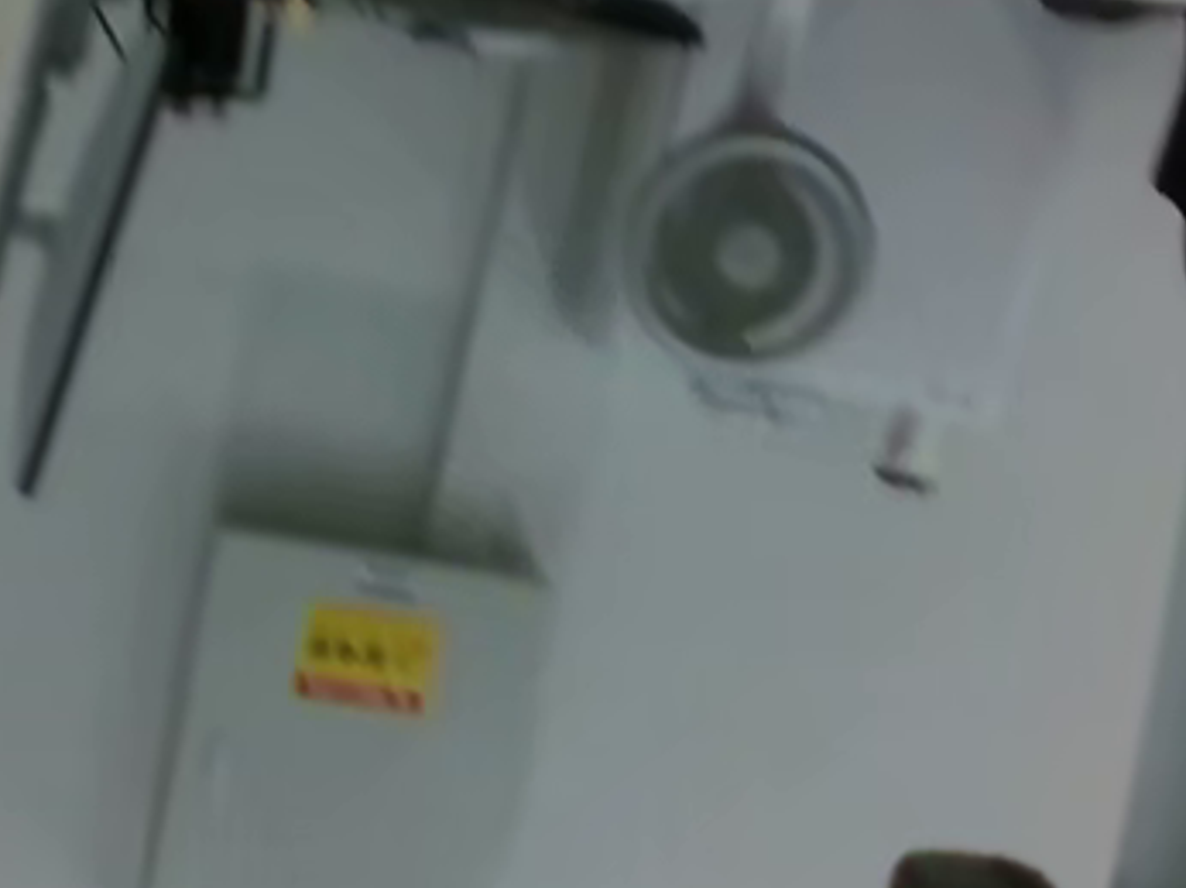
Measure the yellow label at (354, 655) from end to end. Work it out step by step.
Real size ≈ 16.7 cm
Edges: (301, 648), (437, 668)
Apparent size = √((437 - 301)² + (668 - 648)²) = 137 px
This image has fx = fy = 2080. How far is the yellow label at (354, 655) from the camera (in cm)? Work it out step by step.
Distance from the camera = focal length × real size / apparent size = 2080 × 16.7 / 137 = 253.5 cm
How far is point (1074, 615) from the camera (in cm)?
255.0
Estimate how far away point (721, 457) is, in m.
2.528
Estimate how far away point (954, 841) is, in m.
2.585
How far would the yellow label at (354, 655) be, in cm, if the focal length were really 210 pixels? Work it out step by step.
Distance from the camera = focal length × real size / apparent size = 210 × 16.7 / 137 = 25.6 cm
